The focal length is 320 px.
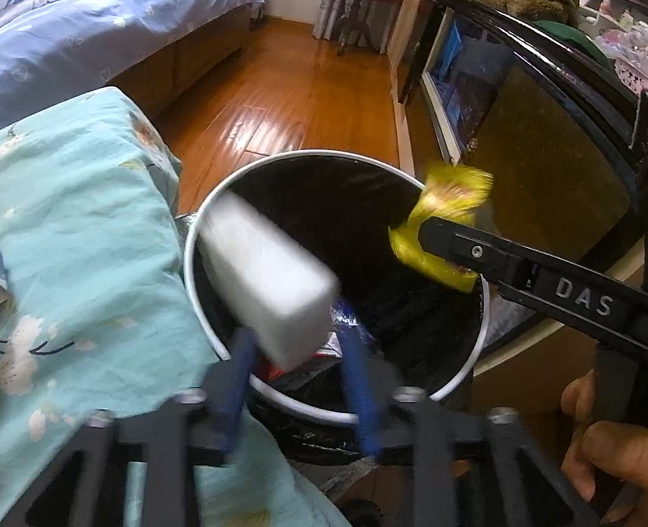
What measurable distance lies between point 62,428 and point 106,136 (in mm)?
217

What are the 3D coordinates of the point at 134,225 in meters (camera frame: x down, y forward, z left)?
(-0.022, 0.168, 0.112)

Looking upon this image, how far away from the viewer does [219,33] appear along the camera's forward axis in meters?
1.10

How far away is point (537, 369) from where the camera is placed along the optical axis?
0.37 m

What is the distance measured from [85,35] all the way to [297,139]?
80.6cm

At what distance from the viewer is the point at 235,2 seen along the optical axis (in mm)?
1043

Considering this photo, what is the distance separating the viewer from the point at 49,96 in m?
0.42

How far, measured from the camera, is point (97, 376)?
126 millimetres

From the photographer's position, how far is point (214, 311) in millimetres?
167

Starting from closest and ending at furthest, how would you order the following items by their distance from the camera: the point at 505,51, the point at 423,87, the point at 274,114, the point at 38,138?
the point at 38,138 → the point at 505,51 → the point at 423,87 → the point at 274,114

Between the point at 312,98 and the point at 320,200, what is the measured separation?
122.8 centimetres

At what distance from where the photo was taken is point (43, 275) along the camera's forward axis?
13.7cm

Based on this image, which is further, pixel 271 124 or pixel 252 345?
pixel 271 124

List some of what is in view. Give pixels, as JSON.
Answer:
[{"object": "white block", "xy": [266, 284]}, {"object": "bin", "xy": [458, 376]}]

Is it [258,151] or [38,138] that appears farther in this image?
[258,151]

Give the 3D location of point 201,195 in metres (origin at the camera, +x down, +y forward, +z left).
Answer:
(-0.194, 0.869, 0.350)

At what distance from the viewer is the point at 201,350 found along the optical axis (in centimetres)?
14.1

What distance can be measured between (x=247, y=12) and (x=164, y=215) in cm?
166.0
